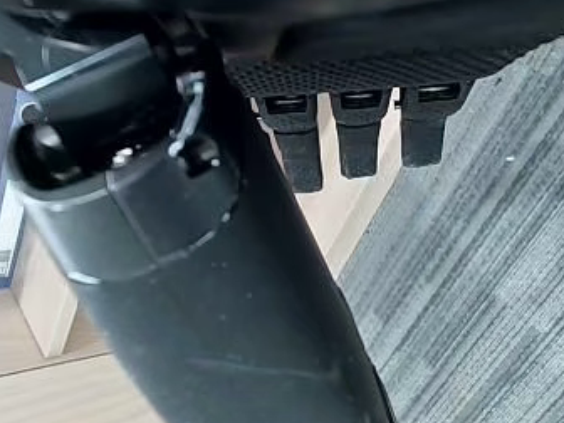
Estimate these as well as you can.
point 203,202 camera distance - 6.3 centimeters.
point 249,29 observed depth - 6.2 centimeters.
closer one (point 467,400, point 257,203) - Point 257,203.
point 501,56 depth (from camera) - 7.5 centimeters.
camera-to-point 388,190 distance - 76.9 centimeters.
distance point 249,29 to point 49,361 - 56.3 centimeters.
point 49,361 camera range - 53.7 centimeters.
